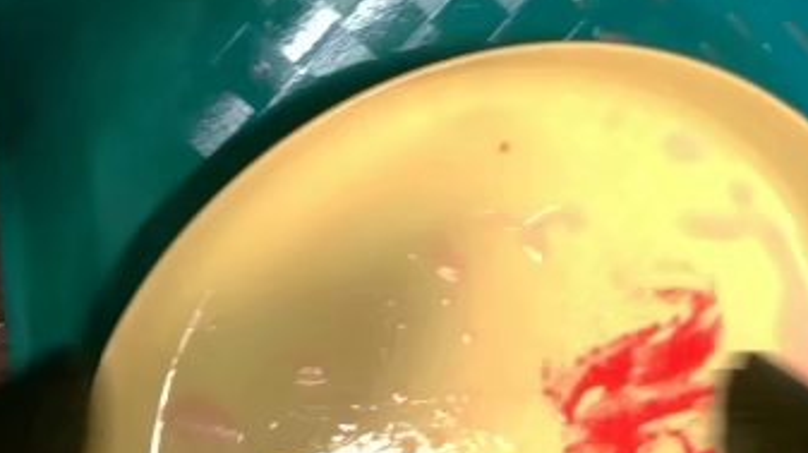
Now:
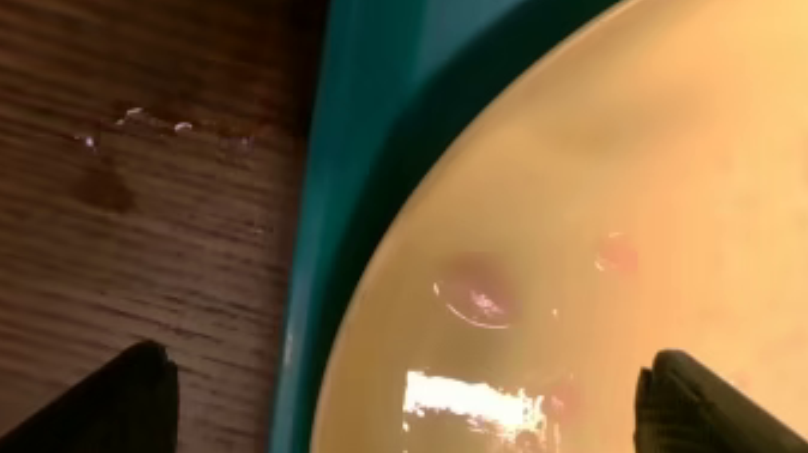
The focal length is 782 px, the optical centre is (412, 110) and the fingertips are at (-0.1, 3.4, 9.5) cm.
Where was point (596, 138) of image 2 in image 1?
[262, 282]
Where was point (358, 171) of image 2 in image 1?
[60, 345]
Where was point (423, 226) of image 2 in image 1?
[135, 385]
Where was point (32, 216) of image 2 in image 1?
out of view
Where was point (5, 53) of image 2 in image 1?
out of view
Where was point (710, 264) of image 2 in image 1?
[389, 355]
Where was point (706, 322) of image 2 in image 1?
[398, 399]
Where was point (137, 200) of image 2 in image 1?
out of view
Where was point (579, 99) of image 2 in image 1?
[236, 257]
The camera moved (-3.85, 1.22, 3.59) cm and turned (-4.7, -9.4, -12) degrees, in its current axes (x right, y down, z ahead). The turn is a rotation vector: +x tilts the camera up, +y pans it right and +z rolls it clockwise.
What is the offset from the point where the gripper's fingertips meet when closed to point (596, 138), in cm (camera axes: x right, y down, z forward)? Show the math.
Same point in image 1: (262, 282)
Lens distortion: small
Corrected for the turn = (262, 282) rotated by (4.7, 9.4, 12) degrees = (368, 193)
Shift in x = 368 - 596 = -228 px
Pixels from centre = 368 - 412 = -44 px
Depth = (focal length * move right - pixels from centre * move ahead) / shift = (782 * (-3.85) - (-44) * 3.59) / (-228) = (-3010.7 - (-157.96)) / (-228) = -2852.74 / (-228) = 12.5 cm
Right of the camera = (x - centre x) * depth / focal length = (596 - 412) * 12.5 / 782 = 2.9 cm
Down from the camera = (y - centre y) * depth / focal length = (138 - 110) * 12.5 / 782 = 0.4 cm
From the fingertips = (right, down, depth) - fingertips = (2.9, 0.4, 12.5) - (-0.1, 3.4, 9.5) = (3.0, -3.0, 3.0) cm
Would closing now pinch that exact spot? no
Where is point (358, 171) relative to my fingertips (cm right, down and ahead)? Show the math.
Same point in image 1: (60, 345)
Lens distortion: small
Corrected for the turn = (60, 345) rotated by (4.7, 9.4, 12) degrees = (178, 206)
Shift in x = 178 - 358 = -180 px
Pixels from centre = 178 - 412 = -234 px
Depth = (focal length * move right - pixels from centre * move ahead) / shift = (782 * (-3.85) - (-234) * 3.59) / (-180) = (-3010.7 - (-840.06)) / (-180) = -2170.64 / (-180) = 12.1 cm
Right of the camera = (x - centre x) * depth / focal length = (358 - 412) * 12.1 / 782 = -0.8 cm
Down from the camera = (y - centre y) * depth / focal length = (171 - 110) * 12.1 / 782 = 0.9 cm
From the fingertips = (right, down, depth) - fingertips = (-0.8, 0.9, 12.1) - (-0.1, 3.4, 9.5) = (-0.7, -2.5, 2.6) cm
Would closing now pinch that exact spot? no
